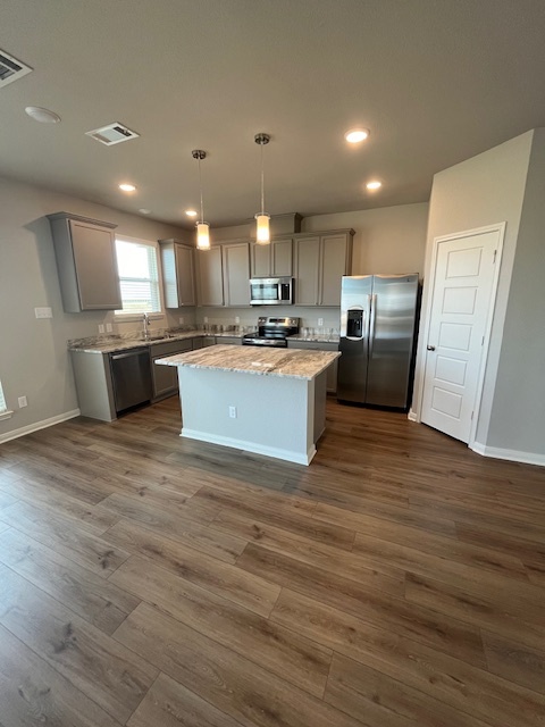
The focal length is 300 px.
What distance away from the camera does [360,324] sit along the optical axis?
161 inches

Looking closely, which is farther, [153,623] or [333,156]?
[333,156]

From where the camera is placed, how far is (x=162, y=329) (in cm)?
530

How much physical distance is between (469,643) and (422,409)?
101 inches

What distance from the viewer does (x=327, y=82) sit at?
1.82 m

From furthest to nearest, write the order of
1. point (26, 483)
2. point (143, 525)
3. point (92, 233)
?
1. point (92, 233)
2. point (26, 483)
3. point (143, 525)

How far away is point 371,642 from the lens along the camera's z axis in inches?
53.0

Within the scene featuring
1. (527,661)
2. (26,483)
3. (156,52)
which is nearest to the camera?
(527,661)

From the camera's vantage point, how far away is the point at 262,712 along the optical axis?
44.1 inches

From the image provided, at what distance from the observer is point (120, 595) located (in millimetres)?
1575

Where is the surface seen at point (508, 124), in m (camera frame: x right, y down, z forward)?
(1.80, -1.83, 2.27)

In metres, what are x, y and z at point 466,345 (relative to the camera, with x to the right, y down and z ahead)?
(1.98, -0.18, 3.04)

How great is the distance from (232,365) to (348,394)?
225 cm

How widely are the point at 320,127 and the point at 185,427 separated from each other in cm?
308

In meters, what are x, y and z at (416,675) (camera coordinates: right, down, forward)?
(0.59, 1.29, 1.23)

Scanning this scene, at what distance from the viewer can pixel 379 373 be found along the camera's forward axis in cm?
407

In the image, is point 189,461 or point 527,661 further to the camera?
point 189,461

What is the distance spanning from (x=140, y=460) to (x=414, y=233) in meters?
4.62

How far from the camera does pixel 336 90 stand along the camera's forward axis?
1.88 metres

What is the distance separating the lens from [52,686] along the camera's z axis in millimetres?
1209

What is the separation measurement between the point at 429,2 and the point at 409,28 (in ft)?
0.43

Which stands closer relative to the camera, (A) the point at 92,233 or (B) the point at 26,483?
(B) the point at 26,483

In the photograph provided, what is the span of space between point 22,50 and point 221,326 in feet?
14.5
